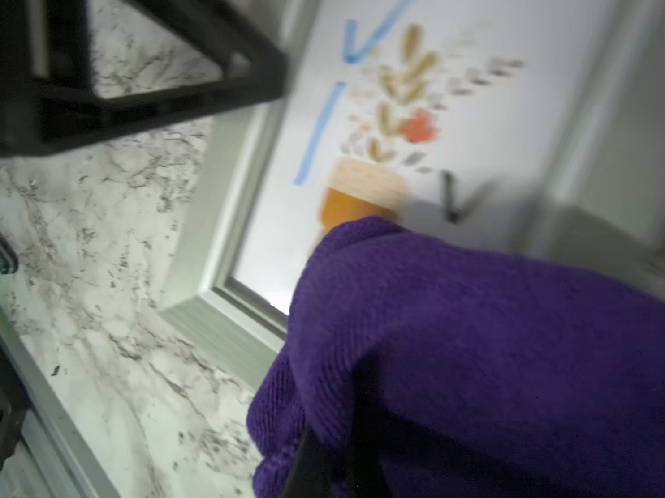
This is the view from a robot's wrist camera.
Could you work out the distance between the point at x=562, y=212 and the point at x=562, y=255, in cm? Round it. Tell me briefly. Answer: The point at x=562, y=212 and the point at x=562, y=255 sit about 1 cm from each other.
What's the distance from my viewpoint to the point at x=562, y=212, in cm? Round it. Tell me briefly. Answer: The range from the camera to the point at x=562, y=212 is 8 cm.
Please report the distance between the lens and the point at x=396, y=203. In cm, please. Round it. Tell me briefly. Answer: Looking through the camera, the point at x=396, y=203 is about 10 cm away.
